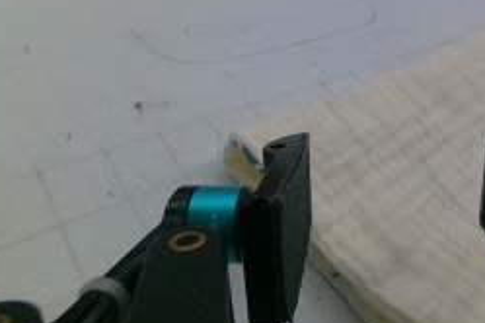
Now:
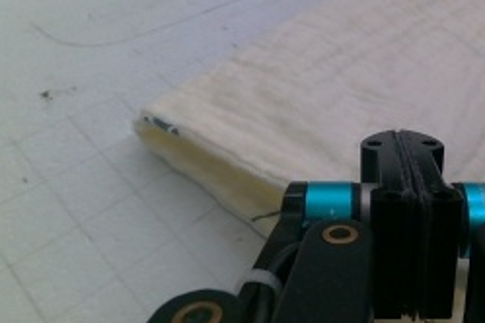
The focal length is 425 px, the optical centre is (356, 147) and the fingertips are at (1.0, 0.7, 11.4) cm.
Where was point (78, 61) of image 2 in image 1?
[172, 75]
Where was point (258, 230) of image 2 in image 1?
[337, 288]
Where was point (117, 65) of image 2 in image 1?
[208, 85]
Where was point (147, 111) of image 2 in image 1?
[237, 137]
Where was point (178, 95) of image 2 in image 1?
[269, 127]
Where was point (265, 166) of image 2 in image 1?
[348, 224]
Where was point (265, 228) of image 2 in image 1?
[345, 287]
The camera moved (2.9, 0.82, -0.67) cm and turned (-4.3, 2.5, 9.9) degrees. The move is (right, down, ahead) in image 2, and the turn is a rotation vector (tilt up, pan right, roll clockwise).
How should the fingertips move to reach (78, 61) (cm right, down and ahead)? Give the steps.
Same point in image 1: (172, 75)
Lens distortion: small
Corrected for the turn = (172, 75) rotated by (4.3, -2.5, -9.9) degrees = (134, 76)
Parallax in x = 134 − 78 = 56 px
Pixels from centre = 134 − 356 = -222 px
Depth = (focal length × move right − pixels from centre × move ahead) ÷ parallax = (425 × 2.9 − (-222) × (-0.67)) ÷ 56 = (1232.5 − 148.74) ÷ 56 = 1083.76 ÷ 56 = 19.4 cm
Right of the camera ≈ -12.9 cm
Down from the camera ≈ -4.0 cm
Offset = (right, down, depth) − fingertips = (-12.9, -4.0, 19.4) − (1.0, 0.7, 11.4) = (-13.9, -4.7, 8.0) cm
Between the fingers? no
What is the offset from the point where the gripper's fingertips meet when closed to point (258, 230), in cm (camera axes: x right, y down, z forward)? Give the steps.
Same point in image 1: (337, 288)
Lens distortion: small
Corrected for the turn = (337, 288) rotated by (4.3, -2.5, -9.9) degrees = (340, 256)
Parallax in x = 340 − 258 = 82 px
Pixels from centre = 340 − 356 = -16 px
Depth = (focal length × move right − pixels from centre × move ahead) ÷ parallax = (425 × 2.9 − (-16) × (-0.67)) ÷ 82 = (1232.5 − 10.72) ÷ 82 = 1221.78 ÷ 82 = 14.9 cm
Right of the camera = (x − centre x) × depth ÷ focal length = (258 − 356) × 14.9 ÷ 425 = -3.4 cm
Down from the camera = (y − centre y) × depth ÷ focal length = (230 − 147) × 14.9 ÷ 425 = 2.9 cm
Offset = (right, down, depth) − fingertips = (-3.4, 2.9, 14.9) − (1.0, 0.7, 11.4) = (-4.4, 2.2, 3.5) cm
Between the fingers? no
